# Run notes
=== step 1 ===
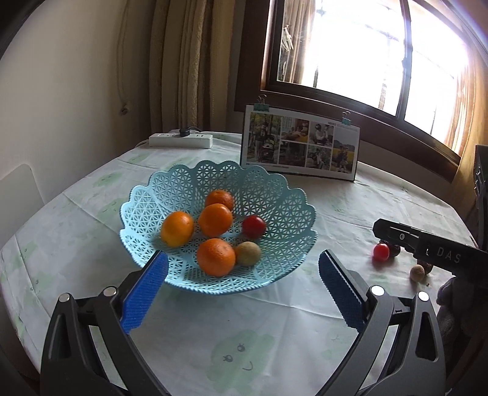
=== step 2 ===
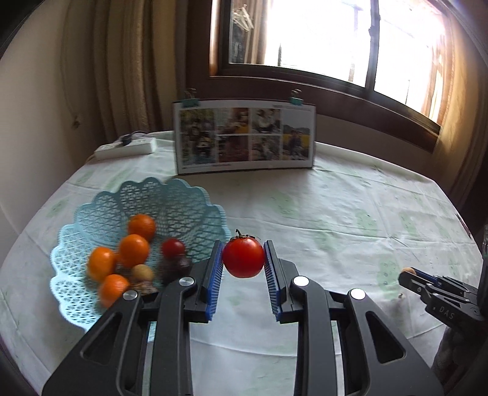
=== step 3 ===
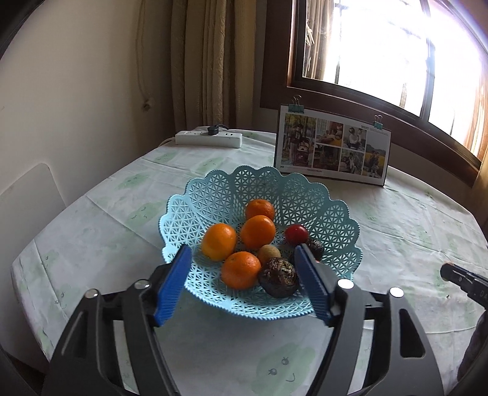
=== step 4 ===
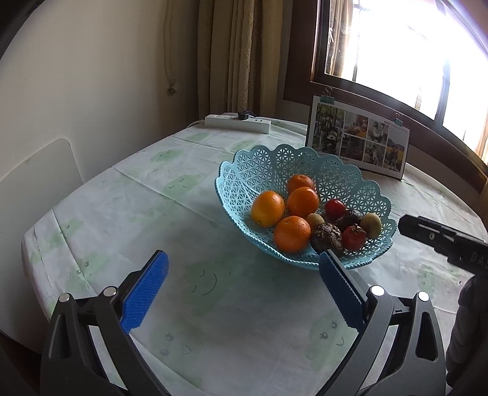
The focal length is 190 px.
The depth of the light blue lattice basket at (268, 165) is 276mm.
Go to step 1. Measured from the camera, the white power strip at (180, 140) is 476mm away.
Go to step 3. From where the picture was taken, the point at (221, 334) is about 138mm away.
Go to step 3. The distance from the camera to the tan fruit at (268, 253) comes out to 185mm.
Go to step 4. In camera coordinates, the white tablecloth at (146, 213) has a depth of 220mm.
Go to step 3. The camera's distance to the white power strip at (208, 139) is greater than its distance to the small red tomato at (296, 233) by 261mm.
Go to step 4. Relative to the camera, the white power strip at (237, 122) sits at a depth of 481mm.
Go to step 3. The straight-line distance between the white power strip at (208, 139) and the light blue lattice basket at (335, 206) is 370mm.
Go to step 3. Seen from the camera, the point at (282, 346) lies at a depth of 129mm.
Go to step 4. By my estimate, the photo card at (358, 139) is 352mm from the camera.
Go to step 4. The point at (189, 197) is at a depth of 251mm.
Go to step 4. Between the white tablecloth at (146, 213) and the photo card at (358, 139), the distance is 438mm.
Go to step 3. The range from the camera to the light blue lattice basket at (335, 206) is 221mm.
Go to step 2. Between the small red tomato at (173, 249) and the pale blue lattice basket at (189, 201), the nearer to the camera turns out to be the small red tomato.
